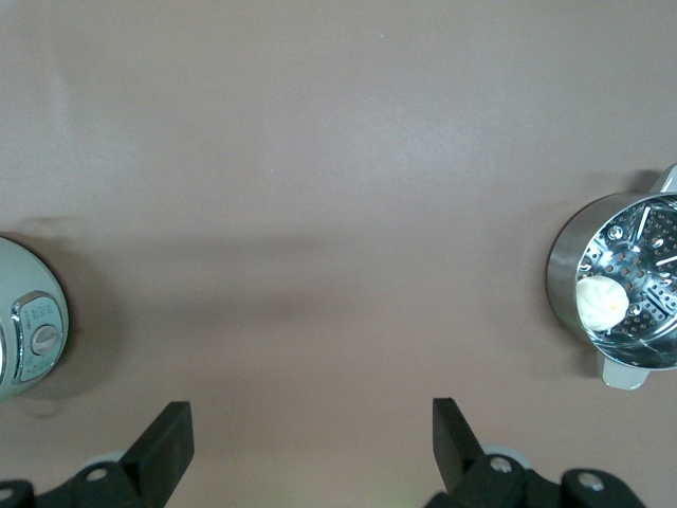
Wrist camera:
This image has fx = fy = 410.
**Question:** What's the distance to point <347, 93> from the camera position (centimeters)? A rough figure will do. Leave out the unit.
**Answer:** 57

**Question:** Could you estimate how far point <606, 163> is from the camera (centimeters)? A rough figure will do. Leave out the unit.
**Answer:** 57

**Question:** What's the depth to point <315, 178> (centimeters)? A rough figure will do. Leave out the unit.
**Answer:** 59

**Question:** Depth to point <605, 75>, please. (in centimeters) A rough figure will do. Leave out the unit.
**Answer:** 55

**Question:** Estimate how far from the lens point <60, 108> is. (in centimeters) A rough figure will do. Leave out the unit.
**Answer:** 58

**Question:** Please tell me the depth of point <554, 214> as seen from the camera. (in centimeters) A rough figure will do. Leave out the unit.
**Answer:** 59

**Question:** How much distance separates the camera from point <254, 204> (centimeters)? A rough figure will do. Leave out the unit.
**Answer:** 60

